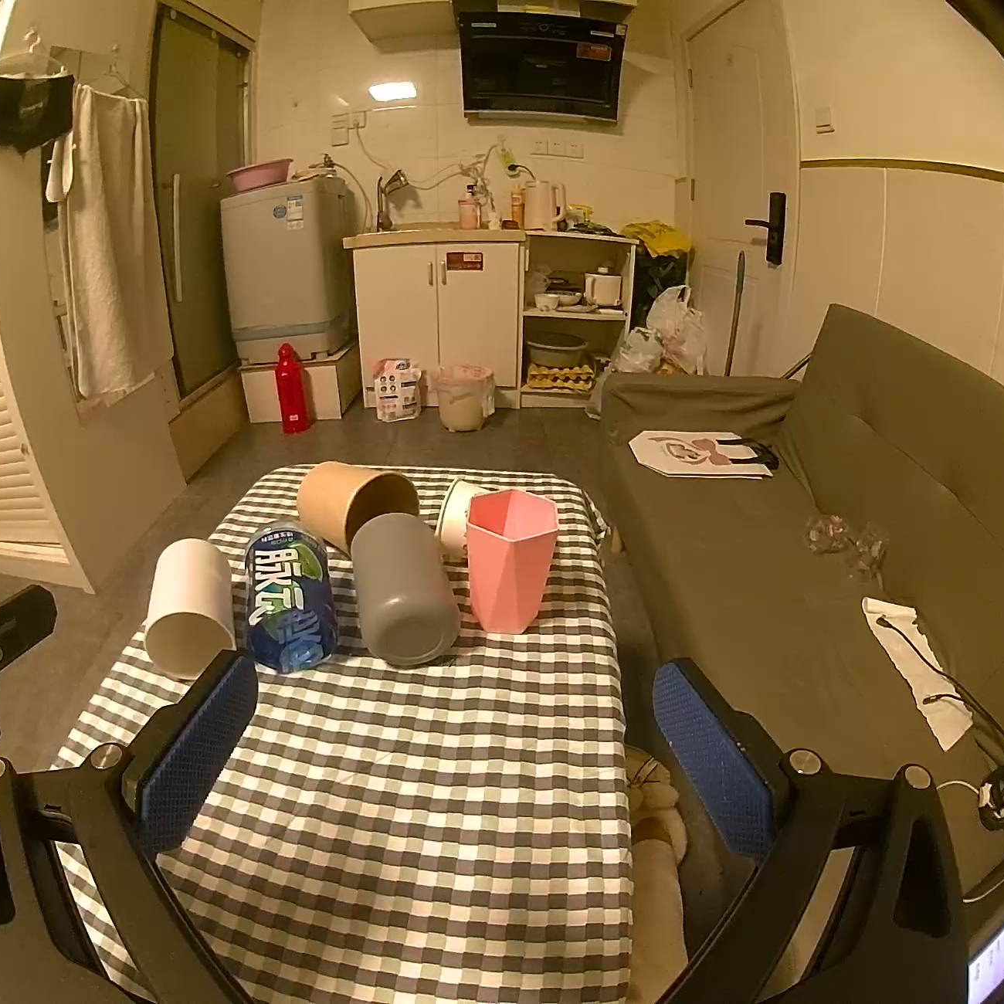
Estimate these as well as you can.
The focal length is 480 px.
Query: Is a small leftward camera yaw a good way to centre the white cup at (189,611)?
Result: yes
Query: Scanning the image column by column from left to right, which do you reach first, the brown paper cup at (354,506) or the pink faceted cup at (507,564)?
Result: the brown paper cup
